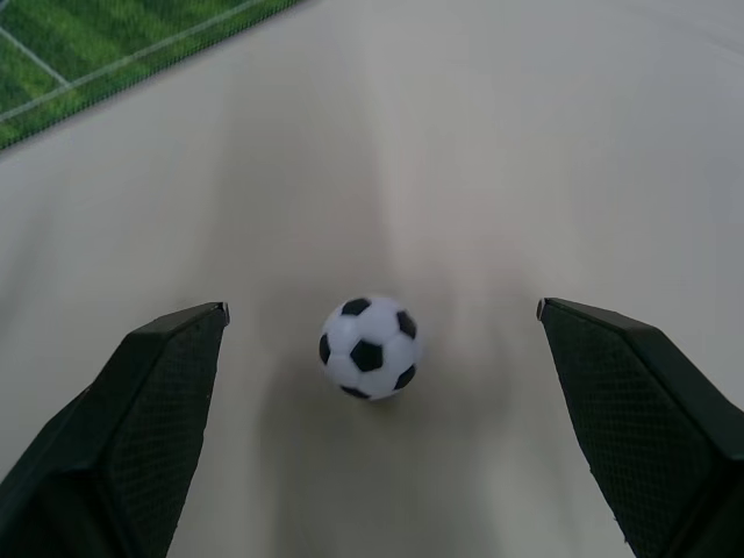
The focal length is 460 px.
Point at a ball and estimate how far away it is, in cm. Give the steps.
Position in the image: (370, 343)
Endpoints: (370, 297), (370, 399)
Span in the image = 399 - 297 = 102 px
Actual span ≈ 2.2 cm
Depth = focal length * actual span / span in the image = 460 * 2.2 / 102 = 9.9 cm
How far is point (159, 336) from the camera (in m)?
0.073
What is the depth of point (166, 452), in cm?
6.9
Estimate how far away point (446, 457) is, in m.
0.103
